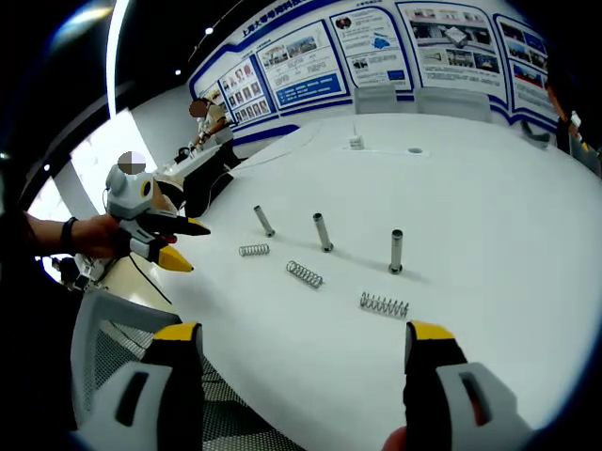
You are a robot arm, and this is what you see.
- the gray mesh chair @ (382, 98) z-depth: 150 cm
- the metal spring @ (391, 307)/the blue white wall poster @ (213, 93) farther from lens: The blue white wall poster
